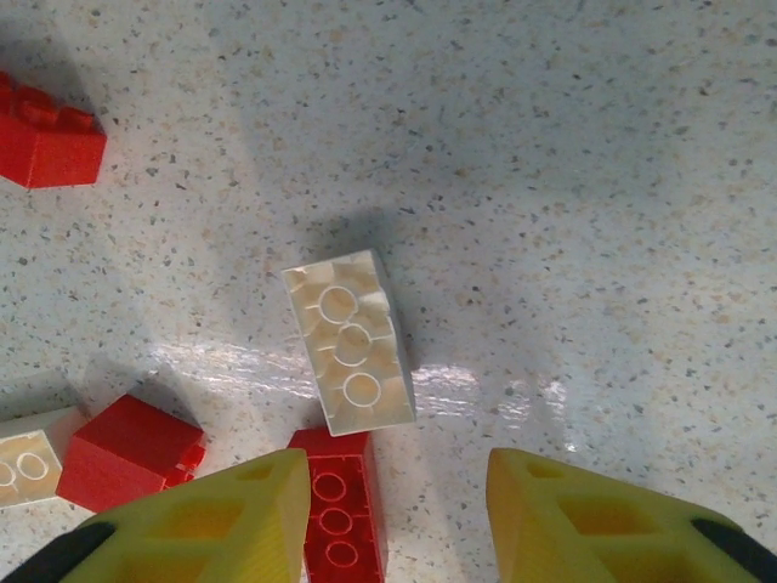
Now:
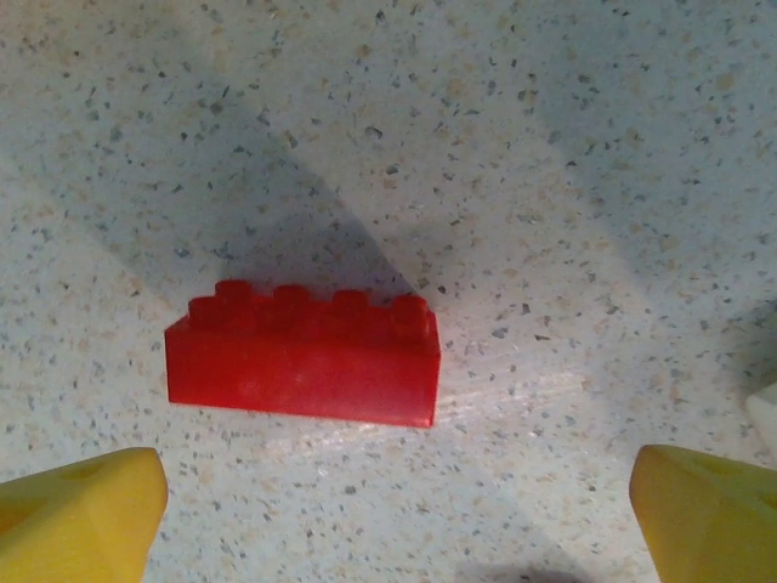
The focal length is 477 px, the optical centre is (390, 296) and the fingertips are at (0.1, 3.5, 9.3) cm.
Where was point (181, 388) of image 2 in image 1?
out of view
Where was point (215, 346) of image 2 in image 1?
out of view
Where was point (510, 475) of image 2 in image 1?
[142, 291]
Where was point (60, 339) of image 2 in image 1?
out of view
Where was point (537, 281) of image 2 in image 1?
[184, 140]
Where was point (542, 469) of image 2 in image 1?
[164, 294]
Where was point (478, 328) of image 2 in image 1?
[137, 162]
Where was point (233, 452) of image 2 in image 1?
out of view
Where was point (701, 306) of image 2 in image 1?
[295, 204]
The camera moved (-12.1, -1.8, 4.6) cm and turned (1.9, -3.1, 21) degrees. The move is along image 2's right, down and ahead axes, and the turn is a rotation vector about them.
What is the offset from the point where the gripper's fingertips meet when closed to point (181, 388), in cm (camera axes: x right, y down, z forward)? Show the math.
Match in image 1: out of view, so can't triangulate
Depth by eye ≈ 11.1 cm
Right of the camera = (x − centre x) × depth ÷ focal length = (181 − 390) × 11.1 ÷ 477 = -4.9 cm
Down from the camera = (y − centre y) × depth ÷ focal length = (388 − 296) × 11.1 ÷ 477 = 2.1 cm
From the fingertips = (right, down, depth) − fingertips = (-4.9, 2.1, 11.1) − (0.1, 3.5, 9.3) = (-5.0, -1.4, 1.8) cm
Between the fingers? no
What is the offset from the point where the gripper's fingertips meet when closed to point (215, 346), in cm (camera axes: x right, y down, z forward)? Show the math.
Match in image 1: out of view, so can't triangulate
Depth by eye ≈ 10.8 cm
Right of the camera = (x − centre x) × depth ÷ focal length = (215 − 390) × 10.8 ÷ 477 = -4.0 cm
Down from the camera = (y − centre y) × depth ÷ focal length = (346 − 296) × 10.8 ÷ 477 = 1.1 cm
From the fingertips = (right, down, depth) − fingertips = (-4.0, 1.1, 10.8) − (0.1, 3.5, 9.3) = (-4.1, -2.4, 1.5) cm
Between the fingers? no
